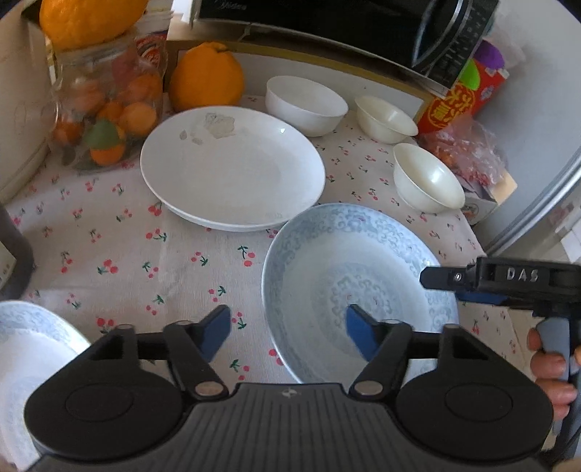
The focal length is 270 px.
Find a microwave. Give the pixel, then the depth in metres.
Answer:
(363, 25), 0.273 metres

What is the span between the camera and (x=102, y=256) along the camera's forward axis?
171 mm

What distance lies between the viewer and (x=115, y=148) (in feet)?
0.654

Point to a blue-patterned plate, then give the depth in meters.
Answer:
(348, 275), 0.219 meters

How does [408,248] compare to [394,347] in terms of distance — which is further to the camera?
[408,248]

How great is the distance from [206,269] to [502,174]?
0.761 meters

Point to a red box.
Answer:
(461, 97)

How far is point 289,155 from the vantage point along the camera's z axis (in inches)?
10.93

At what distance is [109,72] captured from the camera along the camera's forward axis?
15.8 centimetres

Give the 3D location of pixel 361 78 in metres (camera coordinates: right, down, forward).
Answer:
(0.126, -0.291, 0.389)

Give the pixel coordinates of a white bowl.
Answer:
[305,103]

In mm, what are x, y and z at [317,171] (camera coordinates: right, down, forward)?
(28, -74, 255)

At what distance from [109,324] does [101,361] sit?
0.109m

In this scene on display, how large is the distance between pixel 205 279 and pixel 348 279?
11.3 centimetres

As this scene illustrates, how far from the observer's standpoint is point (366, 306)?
207mm

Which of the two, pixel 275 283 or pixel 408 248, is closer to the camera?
pixel 275 283

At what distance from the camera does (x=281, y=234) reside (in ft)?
0.635

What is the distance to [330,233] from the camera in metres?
0.232

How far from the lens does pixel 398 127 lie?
0.395m

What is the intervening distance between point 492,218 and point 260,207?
0.791 metres

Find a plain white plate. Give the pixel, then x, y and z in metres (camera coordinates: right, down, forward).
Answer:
(232, 167), at (-0.056, -0.080, 0.260)

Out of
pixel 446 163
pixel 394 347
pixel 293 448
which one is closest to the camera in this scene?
pixel 293 448
